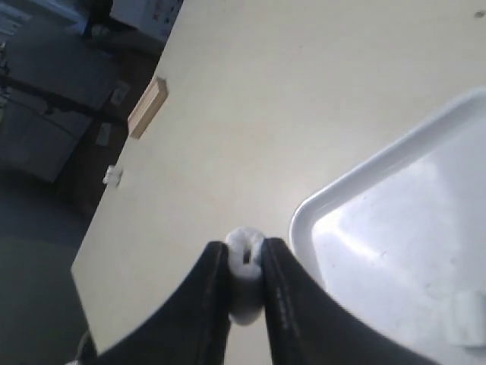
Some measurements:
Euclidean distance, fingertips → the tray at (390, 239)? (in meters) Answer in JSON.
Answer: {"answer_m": 0.17}
